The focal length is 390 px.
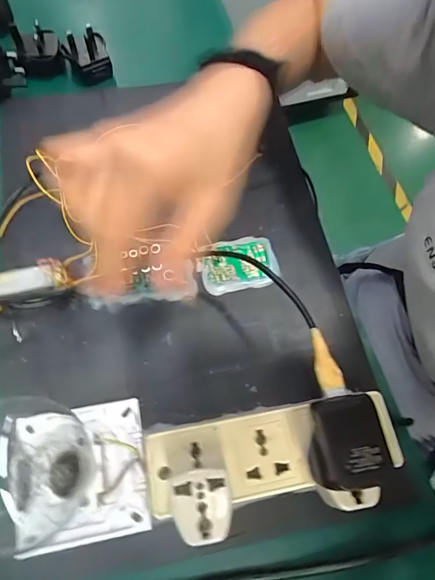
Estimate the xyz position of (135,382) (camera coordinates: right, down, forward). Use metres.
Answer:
(-0.064, 0.073, 0.309)

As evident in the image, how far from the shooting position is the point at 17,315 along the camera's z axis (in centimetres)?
31.9

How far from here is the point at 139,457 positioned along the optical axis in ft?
0.910

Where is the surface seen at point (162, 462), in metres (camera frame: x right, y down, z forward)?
(-0.036, 0.114, 0.260)

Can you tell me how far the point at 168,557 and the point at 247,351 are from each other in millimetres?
155

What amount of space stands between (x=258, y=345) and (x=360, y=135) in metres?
1.121

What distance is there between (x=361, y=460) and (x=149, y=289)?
149 mm

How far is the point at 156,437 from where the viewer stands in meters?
0.266

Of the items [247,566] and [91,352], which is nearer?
[247,566]

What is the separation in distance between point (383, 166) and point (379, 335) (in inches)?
40.10

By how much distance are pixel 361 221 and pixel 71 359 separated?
1.166 meters

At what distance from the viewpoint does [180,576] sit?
26.2 centimetres

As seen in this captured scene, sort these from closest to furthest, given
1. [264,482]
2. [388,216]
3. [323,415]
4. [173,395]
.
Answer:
[323,415] → [264,482] → [173,395] → [388,216]

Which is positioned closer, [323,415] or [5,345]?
[323,415]

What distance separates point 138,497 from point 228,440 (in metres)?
0.075

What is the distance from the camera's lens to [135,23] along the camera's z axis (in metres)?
0.670

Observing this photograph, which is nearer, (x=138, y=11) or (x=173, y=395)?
(x=173, y=395)

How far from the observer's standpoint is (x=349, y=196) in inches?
50.18

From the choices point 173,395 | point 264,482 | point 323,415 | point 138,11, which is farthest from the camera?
point 138,11

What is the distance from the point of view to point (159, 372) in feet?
1.026

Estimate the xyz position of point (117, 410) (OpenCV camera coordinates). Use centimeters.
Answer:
(-7.5, 9.1, 29.6)

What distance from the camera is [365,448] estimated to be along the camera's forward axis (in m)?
0.218

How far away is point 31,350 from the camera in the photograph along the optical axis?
1.038 ft
